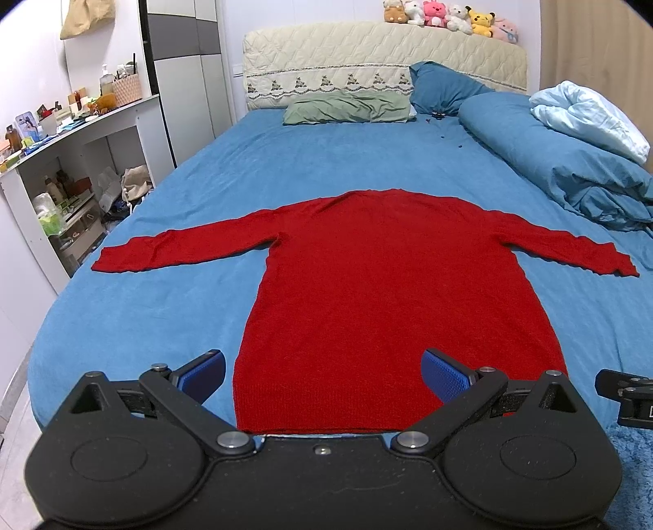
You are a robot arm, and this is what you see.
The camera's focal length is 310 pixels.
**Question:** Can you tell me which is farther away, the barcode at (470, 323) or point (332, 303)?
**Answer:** no barcode visible

**Question:** From the camera, how far is the red long-sleeved sweater at (392, 285) (metres)?
**Answer:** approx. 0.435 metres

**Question:** The green pillow is less than 1 metre from camera, true?
**Answer:** no

**Question:** Point to the cluttered white shelf, then give the depth in metres.
**Answer:** (74, 163), 0.926 metres

**Question:** Can you estimate how far the blue pillow at (445, 88) is from point (351, 115) (metres)?
**Answer:** approx. 0.595 metres

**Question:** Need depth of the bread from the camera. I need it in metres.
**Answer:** not in the image

